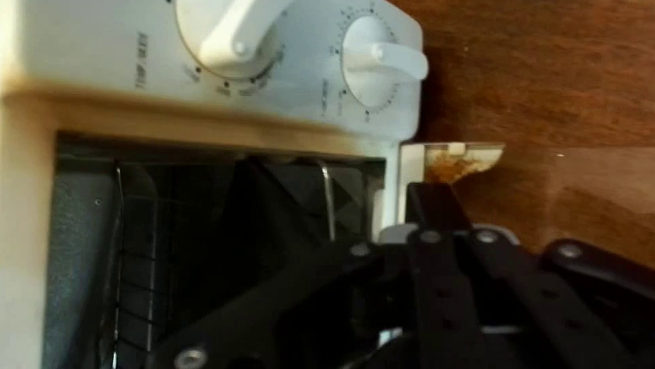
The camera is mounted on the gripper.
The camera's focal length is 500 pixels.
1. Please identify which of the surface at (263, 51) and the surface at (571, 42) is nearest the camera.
The surface at (263, 51).
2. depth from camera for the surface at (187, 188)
34.6 cm.
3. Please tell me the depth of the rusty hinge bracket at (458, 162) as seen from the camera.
22.0 cm.
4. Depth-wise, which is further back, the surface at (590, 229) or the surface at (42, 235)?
The surface at (590, 229).
